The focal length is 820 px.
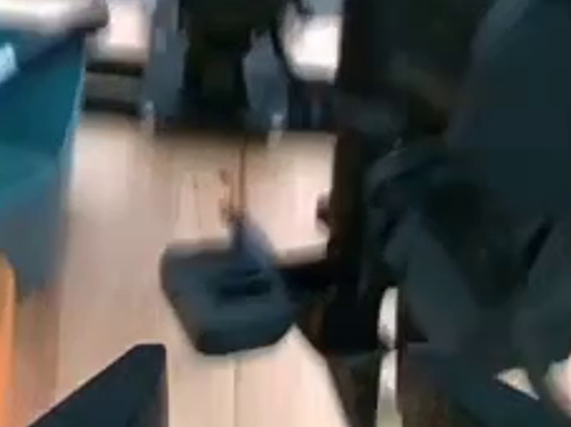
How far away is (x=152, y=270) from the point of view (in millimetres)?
585

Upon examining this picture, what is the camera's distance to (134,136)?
0.69 m

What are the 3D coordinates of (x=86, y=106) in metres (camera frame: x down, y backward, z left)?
(-0.093, -0.702, 0.175)

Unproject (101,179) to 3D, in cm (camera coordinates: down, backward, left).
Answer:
(-2.7, -64.3, 14.8)

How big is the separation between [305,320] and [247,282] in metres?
0.03

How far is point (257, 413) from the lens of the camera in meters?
0.51

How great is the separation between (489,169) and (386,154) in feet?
0.24

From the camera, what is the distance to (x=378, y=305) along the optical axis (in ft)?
0.96

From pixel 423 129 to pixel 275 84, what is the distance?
46.8 cm

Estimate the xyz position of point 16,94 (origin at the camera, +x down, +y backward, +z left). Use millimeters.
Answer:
(-91, -607, 206)

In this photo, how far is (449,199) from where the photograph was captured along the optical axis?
0.828 ft

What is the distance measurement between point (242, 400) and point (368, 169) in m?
0.28

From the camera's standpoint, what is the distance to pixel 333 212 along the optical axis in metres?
0.30

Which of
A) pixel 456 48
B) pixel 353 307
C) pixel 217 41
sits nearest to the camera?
pixel 456 48

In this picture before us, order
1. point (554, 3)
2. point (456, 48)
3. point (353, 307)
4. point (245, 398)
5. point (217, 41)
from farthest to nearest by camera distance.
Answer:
point (217, 41), point (245, 398), point (353, 307), point (456, 48), point (554, 3)

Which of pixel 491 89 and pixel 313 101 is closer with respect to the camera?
pixel 491 89

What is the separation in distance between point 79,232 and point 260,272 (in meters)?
0.35

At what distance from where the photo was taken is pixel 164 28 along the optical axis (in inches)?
30.03

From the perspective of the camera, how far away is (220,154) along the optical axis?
0.69 metres

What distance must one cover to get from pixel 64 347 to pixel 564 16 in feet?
1.37

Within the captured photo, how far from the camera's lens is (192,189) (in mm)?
652

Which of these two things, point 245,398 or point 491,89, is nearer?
point 491,89

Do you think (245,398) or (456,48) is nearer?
(456,48)
